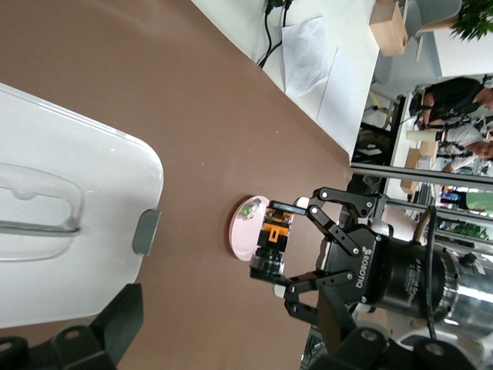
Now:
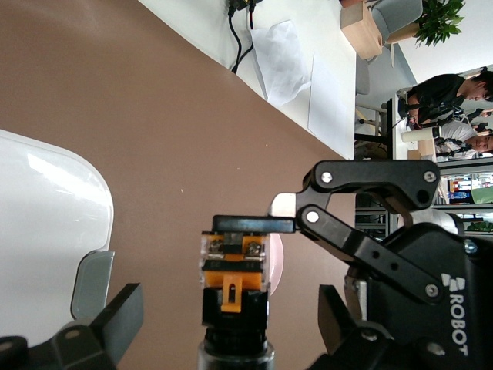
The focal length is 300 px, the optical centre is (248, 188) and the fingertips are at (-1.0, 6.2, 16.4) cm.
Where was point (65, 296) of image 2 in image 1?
[130, 237]
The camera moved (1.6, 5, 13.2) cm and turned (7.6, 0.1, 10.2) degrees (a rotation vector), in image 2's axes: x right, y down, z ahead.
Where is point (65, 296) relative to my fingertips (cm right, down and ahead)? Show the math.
In image 1: (130, 237)
Lens distortion: small
Without the rotation = (130, 237) rotated by (-7.6, -0.1, -10.2) degrees = (140, 300)
Shift in x = 140 - 65 = 75 px
Pixels from centre = 140 - 248 = -108 px
Depth = (focal length × move right - pixels from centre × move ahead) / shift = (300 × 1.6 - (-108) × 13.2) / 75 = (480 - (-1425.6)) / 75 = 1905.6 / 75 = 25.4 cm
Right of the camera ≈ -15.7 cm
Down from the camera ≈ 9.3 cm
Offset = (right, down, depth) - fingertips = (-15.7, 9.3, 25.4) - (-1.0, 6.2, 16.4) = (-14.7, 3.1, 9.0) cm
Would the fingertips close on that exact spot? no
